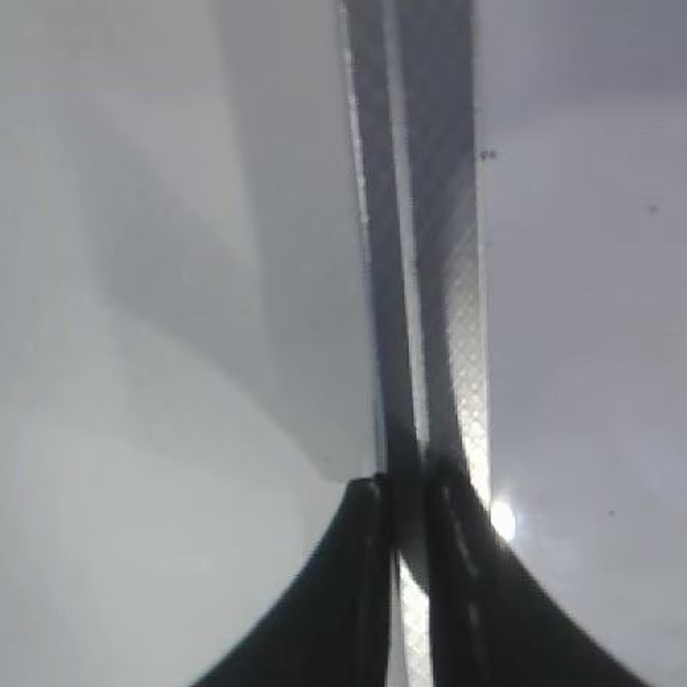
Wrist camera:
Q1. Up or down, and how much, to bring the fingers in line with the grey frame rail at pixel (435,228) in the wrist camera picture?
A1. 5.3 cm up.

Q2. To get my fingers lined up with the grey frame rail at pixel (435,228), which way and how far do I move sideways?
A2. 0.3 cm to the right.

